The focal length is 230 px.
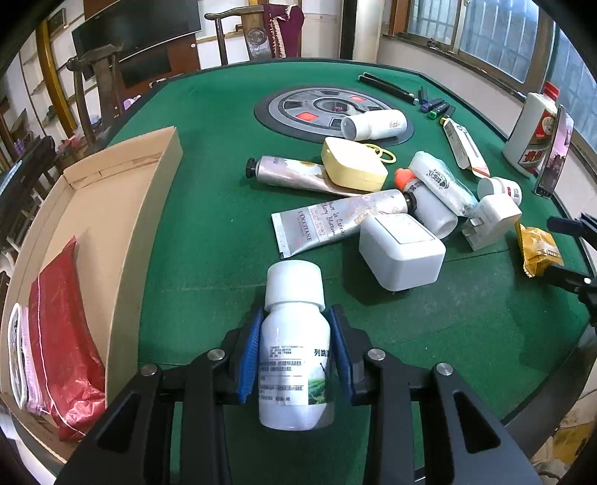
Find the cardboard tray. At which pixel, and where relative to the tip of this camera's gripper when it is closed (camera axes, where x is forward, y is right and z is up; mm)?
(112, 209), offset (46, -191, 78)

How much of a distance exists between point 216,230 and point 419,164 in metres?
0.160

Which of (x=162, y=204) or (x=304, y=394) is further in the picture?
(x=162, y=204)

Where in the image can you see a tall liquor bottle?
[534,134]

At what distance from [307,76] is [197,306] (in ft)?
1.602

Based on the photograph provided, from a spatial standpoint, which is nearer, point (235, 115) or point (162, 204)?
point (162, 204)

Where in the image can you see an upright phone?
(556, 153)

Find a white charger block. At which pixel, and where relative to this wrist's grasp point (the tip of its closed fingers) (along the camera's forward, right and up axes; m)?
(403, 250), offset (-0.025, 0.053, 0.035)

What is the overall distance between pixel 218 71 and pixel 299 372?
71.7cm

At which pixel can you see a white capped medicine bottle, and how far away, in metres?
(293,351), 0.088 metres

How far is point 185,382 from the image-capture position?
67 millimetres

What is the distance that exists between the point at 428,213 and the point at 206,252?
0.531 ft

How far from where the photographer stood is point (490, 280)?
139mm

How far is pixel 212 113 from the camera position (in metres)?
0.285

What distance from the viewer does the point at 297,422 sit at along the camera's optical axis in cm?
7.4

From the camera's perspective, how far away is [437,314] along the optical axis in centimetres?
12.8

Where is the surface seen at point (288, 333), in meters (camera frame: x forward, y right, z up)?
(0.093, -0.004, -0.035)

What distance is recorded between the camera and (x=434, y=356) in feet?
0.369

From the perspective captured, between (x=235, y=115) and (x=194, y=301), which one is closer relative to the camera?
(x=194, y=301)

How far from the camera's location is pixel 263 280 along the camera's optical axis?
141 millimetres

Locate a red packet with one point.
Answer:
[63,336]

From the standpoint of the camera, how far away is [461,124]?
30.7cm

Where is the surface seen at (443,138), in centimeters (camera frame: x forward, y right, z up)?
(25.8, 21.3, 16.5)
